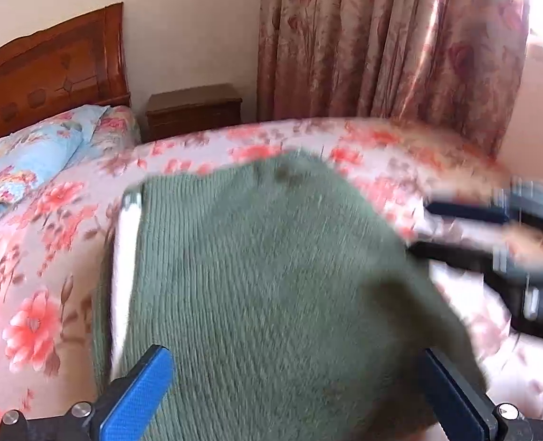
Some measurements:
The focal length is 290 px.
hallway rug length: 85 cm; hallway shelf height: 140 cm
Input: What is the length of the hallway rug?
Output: 85 cm
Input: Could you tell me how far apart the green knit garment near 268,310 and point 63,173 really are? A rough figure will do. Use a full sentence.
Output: The distance of the green knit garment near 268,310 from point 63,173 is about 428 millimetres.
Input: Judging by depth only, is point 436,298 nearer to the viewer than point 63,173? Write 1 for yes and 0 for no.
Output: 1
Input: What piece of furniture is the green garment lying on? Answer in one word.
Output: Bed
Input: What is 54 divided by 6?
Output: 9
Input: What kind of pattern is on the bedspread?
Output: A floral pattern
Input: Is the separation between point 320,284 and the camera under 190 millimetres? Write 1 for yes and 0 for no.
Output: 1
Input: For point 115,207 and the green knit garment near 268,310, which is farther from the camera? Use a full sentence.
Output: Between point 115,207 and the green knit garment near 268,310, the one lying at greater depth is point 115,207.
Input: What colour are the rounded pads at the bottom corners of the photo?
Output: The rounded pads are blue.
